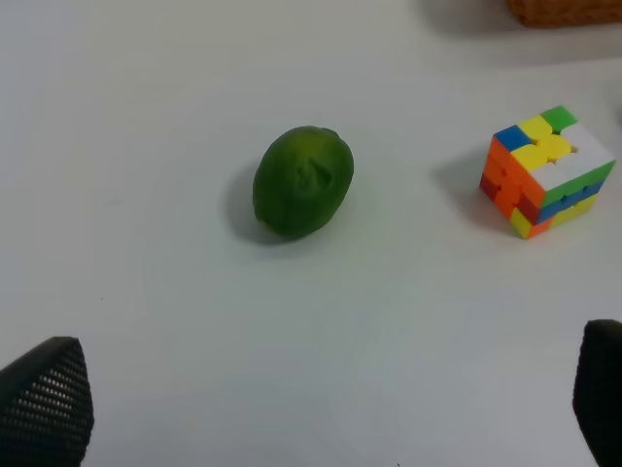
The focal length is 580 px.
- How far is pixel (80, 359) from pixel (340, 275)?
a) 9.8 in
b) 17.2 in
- a
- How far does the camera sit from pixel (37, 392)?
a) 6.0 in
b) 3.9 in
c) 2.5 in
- b
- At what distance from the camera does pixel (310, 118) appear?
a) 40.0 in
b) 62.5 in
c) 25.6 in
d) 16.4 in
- d
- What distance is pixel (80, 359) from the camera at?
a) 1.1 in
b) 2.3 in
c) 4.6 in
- c
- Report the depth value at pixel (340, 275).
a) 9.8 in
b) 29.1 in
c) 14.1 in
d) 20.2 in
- c
